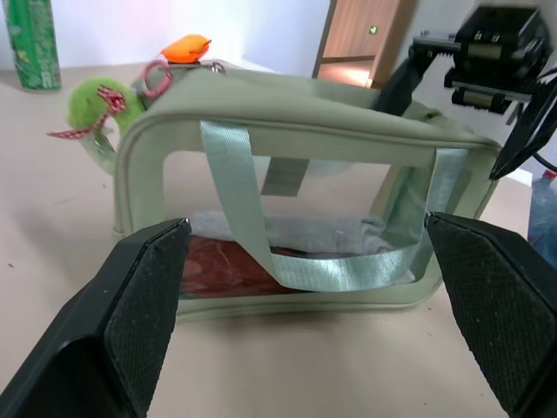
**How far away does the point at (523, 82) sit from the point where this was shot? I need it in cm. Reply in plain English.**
I'd say 21.2 centimetres.

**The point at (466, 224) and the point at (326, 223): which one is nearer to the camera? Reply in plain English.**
the point at (466, 224)

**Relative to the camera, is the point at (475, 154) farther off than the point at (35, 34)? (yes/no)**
no

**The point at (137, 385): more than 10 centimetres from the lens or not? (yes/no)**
no

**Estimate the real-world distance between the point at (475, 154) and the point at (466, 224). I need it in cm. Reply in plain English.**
That's roughly 14.6 centimetres.

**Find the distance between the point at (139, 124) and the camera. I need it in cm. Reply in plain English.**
Depth: 16.7 centimetres.

